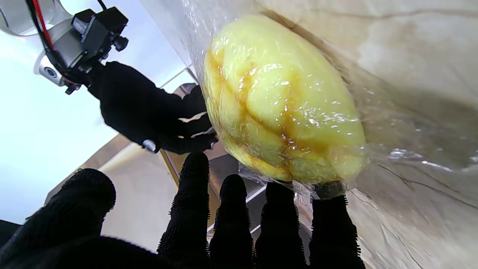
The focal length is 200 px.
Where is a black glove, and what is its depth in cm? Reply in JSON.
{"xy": [142, 110], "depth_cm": 25.2}
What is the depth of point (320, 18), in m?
0.076
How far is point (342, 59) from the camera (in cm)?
8.0
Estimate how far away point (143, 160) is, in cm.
95.9
